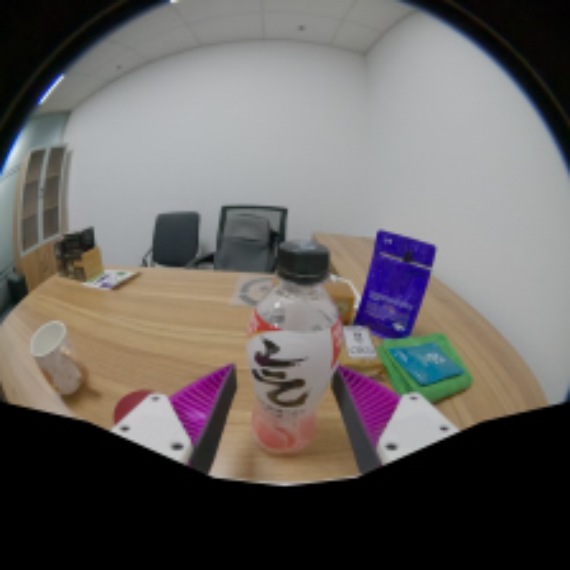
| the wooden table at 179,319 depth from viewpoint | 41 centimetres |
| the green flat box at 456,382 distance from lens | 23 centimetres |
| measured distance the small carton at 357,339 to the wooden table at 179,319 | 34 centimetres |
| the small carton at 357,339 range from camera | 34 centimetres |
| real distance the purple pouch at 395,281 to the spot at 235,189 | 146 centimetres |
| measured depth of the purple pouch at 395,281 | 38 centimetres |
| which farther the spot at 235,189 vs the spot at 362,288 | the spot at 235,189 |
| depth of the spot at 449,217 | 69 centimetres |
